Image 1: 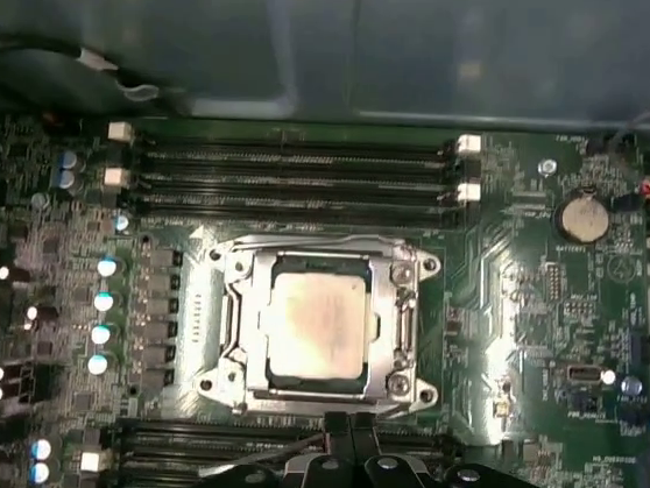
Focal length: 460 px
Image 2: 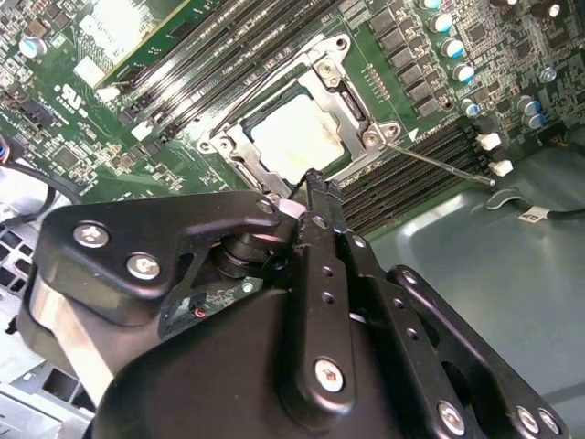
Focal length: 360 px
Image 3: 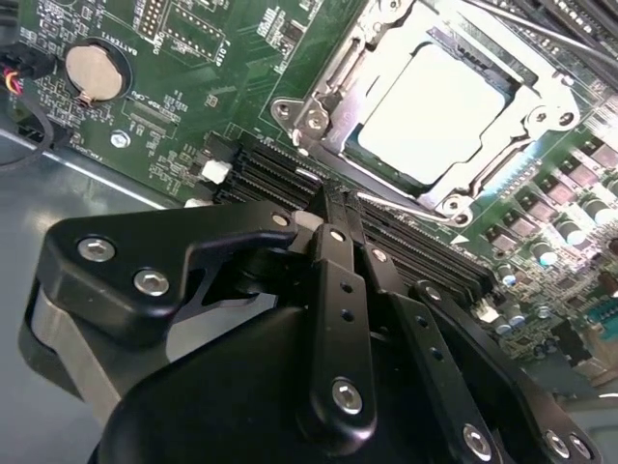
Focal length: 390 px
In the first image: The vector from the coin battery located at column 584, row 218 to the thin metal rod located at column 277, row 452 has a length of 16.4cm.
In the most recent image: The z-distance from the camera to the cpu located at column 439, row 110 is 13.9cm.
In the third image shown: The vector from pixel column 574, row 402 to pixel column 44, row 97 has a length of 27.9cm.
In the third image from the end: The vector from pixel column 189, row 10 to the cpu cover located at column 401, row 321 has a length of 13.8cm.
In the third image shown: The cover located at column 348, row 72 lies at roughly 13.5cm from the camera.
